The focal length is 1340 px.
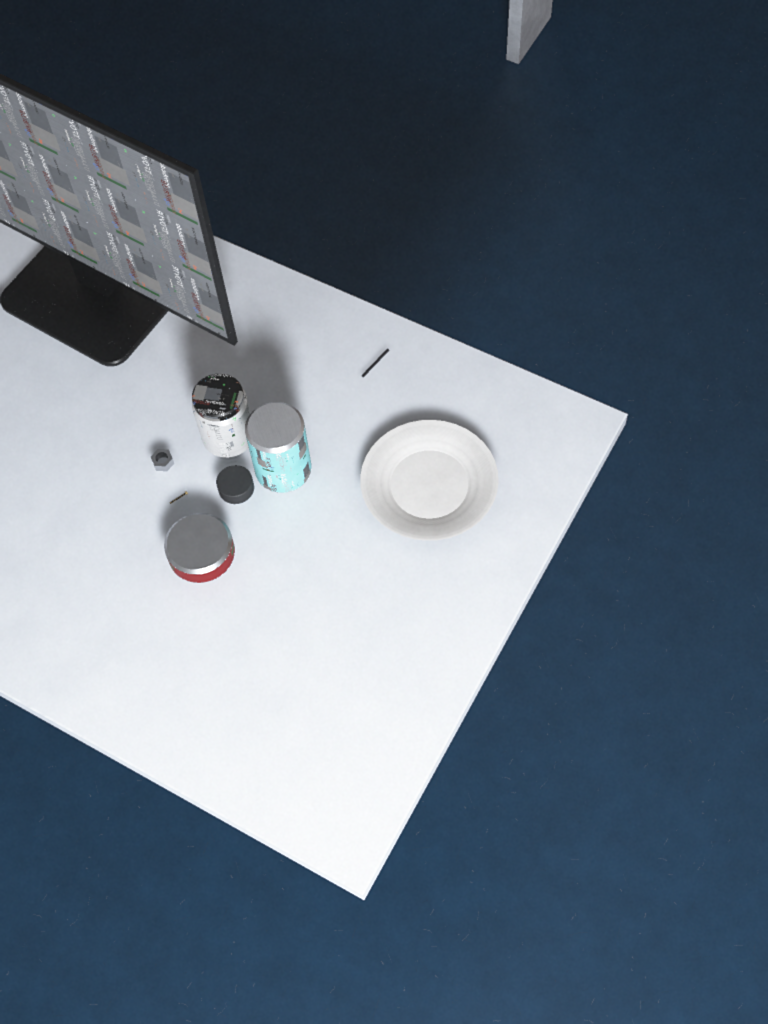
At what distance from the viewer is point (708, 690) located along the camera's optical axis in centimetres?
257.2

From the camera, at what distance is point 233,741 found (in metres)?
1.58

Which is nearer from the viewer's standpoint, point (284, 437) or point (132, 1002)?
point (284, 437)

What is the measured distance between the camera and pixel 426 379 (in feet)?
5.94

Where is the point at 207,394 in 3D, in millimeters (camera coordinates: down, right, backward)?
(-148, -222, -1689)

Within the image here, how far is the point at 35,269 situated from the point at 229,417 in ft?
1.44

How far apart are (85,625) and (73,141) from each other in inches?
22.80

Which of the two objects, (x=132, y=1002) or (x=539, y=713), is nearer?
(x=132, y=1002)

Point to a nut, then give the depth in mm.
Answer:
[159, 455], 1763 mm

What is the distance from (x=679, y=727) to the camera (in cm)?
254.0

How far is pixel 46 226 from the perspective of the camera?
178.5 centimetres

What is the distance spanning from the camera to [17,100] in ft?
5.10

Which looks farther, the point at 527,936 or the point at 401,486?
the point at 527,936

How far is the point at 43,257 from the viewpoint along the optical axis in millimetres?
1920

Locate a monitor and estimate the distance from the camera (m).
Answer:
(103, 231), 1.700 m

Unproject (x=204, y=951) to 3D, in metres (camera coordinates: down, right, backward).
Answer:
(0.779, -0.318, -2.382)

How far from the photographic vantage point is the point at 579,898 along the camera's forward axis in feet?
7.88

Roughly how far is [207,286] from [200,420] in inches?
6.59

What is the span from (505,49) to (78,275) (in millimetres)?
1861
